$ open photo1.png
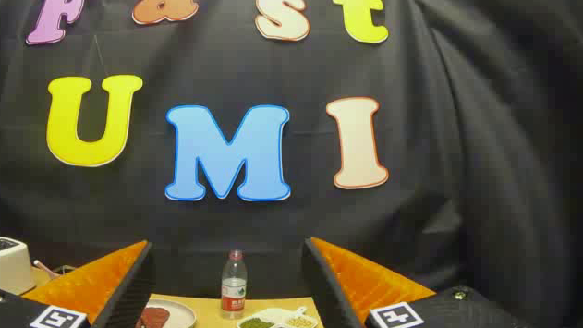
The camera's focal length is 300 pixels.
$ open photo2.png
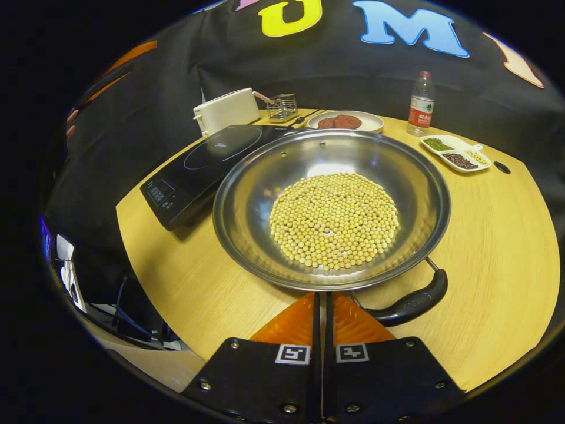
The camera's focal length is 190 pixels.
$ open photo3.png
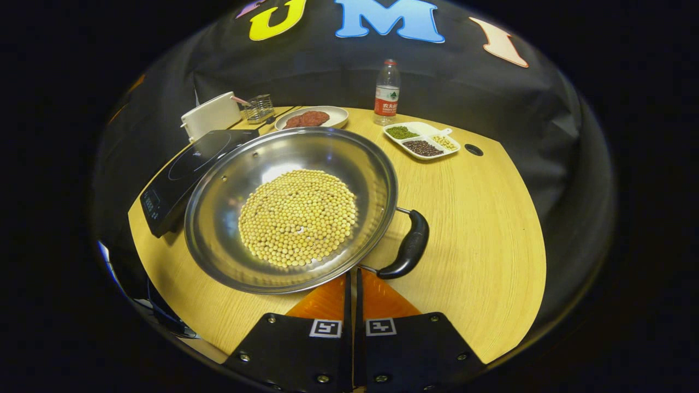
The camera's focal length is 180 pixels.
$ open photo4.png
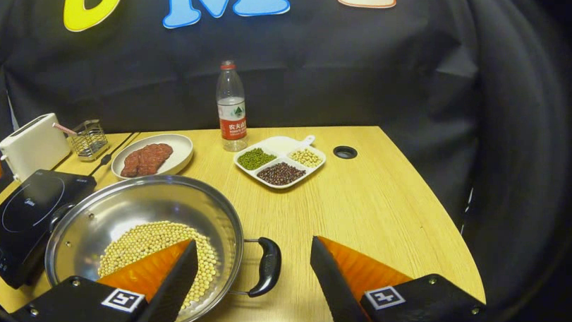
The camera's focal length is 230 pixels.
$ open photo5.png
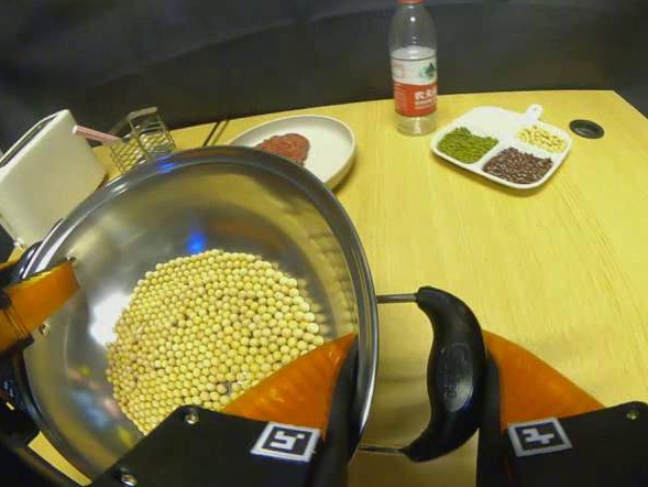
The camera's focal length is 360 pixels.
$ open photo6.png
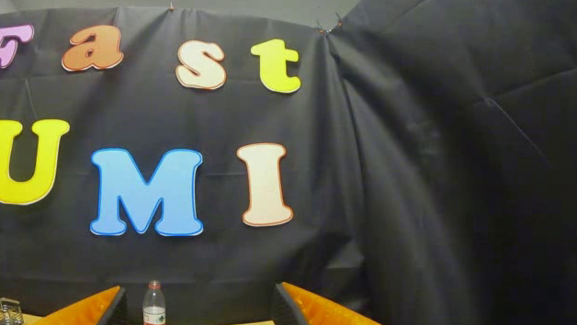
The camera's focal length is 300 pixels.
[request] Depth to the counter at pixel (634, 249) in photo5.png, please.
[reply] 24.4cm
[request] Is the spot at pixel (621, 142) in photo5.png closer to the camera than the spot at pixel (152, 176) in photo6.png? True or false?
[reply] true
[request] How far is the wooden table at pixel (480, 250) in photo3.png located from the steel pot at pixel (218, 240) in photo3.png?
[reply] 35.1cm
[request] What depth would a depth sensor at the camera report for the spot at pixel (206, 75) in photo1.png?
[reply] 80.3cm
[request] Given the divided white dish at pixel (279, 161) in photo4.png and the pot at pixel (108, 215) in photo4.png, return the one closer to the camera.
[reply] the pot
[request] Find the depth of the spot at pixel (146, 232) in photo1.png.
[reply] 73.4cm
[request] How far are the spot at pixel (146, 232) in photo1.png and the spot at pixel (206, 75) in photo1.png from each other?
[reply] 54.9cm
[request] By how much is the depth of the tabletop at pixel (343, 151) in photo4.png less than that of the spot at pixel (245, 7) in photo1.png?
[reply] 35.4cm
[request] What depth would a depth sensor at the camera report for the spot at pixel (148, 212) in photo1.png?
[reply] 74.0cm
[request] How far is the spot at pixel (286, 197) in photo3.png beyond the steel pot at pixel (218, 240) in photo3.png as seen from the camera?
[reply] 6.9cm
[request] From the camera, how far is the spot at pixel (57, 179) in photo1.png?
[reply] 68.3cm
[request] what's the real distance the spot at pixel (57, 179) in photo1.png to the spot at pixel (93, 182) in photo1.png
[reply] 13.2cm
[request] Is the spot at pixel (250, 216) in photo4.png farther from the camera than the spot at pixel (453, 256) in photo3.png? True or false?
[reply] true
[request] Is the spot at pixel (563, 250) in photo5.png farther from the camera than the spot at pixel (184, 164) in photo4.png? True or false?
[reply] false
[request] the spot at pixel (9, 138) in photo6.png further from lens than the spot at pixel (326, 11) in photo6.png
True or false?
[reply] false
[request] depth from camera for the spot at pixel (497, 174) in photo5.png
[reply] 34.1cm
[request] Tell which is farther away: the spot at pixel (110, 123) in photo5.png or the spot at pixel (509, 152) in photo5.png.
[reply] the spot at pixel (110, 123) in photo5.png
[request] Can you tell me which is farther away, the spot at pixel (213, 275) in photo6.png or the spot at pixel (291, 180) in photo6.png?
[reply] the spot at pixel (291, 180) in photo6.png
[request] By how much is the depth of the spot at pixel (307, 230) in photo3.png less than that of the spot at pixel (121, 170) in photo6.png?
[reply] 56.2cm
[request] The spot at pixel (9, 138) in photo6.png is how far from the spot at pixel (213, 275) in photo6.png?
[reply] 84.1cm
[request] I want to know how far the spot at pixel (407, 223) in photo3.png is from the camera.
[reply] 22.4cm
